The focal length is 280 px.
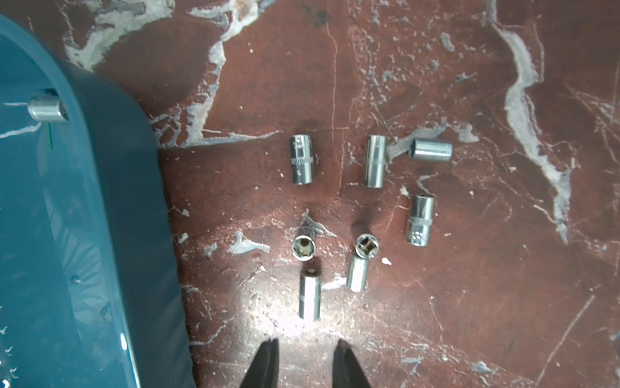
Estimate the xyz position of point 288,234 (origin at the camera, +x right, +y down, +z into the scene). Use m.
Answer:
(-0.013, 0.023, 0.170)

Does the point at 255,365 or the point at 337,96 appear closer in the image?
the point at 255,365

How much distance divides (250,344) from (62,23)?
0.694 feet

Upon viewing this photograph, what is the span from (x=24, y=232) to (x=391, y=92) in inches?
9.44

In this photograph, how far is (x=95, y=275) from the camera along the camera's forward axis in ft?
0.577

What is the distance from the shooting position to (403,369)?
0.179m

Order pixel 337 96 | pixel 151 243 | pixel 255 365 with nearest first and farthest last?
1. pixel 255 365
2. pixel 151 243
3. pixel 337 96

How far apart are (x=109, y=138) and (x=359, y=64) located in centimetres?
12.5

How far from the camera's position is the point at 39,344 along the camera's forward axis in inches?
7.28

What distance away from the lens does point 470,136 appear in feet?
0.516

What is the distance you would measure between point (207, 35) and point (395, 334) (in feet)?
0.652

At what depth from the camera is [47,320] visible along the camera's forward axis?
0.598ft

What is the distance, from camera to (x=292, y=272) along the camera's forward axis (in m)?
0.173

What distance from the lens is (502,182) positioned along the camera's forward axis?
16.0 cm

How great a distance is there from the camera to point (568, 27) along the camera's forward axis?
148mm

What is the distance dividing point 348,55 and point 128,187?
0.413ft

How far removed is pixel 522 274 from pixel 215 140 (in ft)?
0.635

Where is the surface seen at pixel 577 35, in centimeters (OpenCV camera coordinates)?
(13.8, -7.6, 14.8)

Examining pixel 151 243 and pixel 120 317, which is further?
pixel 151 243

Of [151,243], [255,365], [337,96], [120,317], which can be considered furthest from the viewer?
[337,96]

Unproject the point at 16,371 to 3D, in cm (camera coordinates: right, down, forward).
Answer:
(-20.4, 11.5, 18.8)

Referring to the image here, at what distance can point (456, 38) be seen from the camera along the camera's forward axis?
151 mm

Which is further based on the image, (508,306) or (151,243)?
(508,306)
